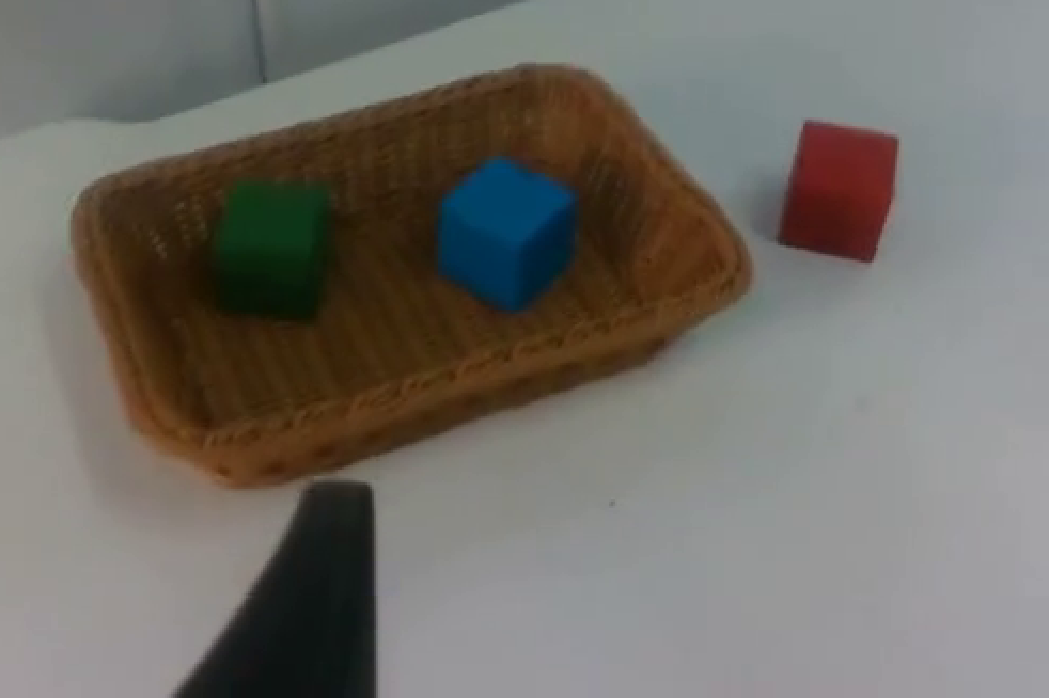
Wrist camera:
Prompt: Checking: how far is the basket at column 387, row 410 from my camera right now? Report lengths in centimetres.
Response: 54.3 cm.

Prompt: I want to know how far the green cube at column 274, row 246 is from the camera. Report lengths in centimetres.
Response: 61.9 cm.

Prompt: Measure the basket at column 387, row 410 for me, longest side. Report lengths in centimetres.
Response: 29.2 cm.

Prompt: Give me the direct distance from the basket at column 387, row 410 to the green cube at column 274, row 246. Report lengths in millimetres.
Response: 114 mm.

